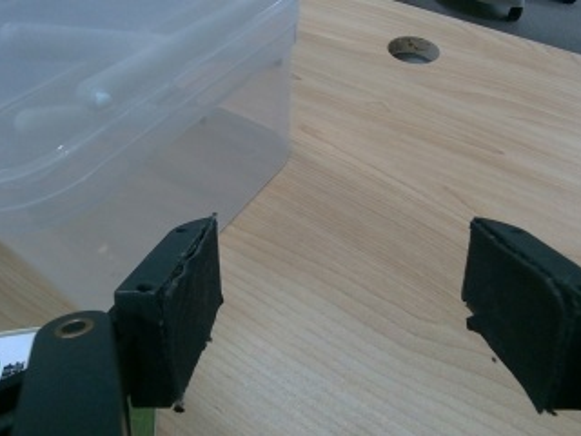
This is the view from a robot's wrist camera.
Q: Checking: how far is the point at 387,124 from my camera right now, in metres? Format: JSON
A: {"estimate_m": 0.308}
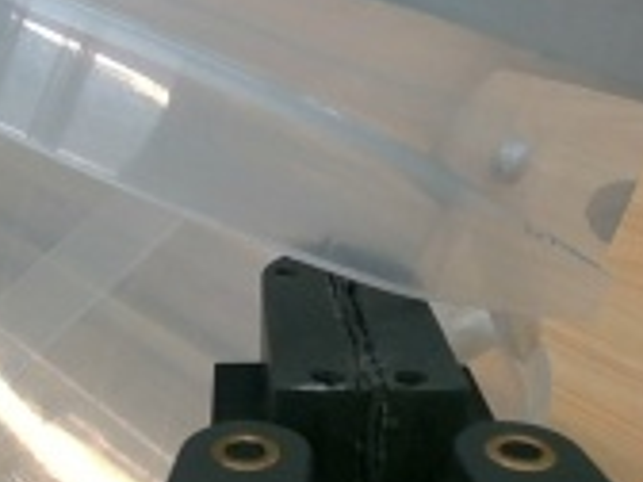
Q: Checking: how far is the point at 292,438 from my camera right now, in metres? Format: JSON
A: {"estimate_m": 0.074}
